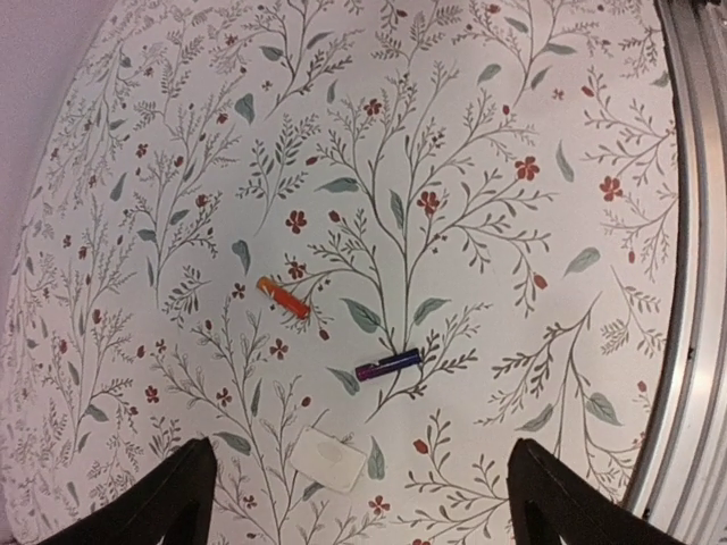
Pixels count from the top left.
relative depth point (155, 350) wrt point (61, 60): -0.103 m
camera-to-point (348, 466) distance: 0.241 m
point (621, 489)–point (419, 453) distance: 0.149 m
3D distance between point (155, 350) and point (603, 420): 0.349 m
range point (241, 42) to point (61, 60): 0.344 m
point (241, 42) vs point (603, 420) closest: point (603, 420)
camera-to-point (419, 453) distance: 0.234 m
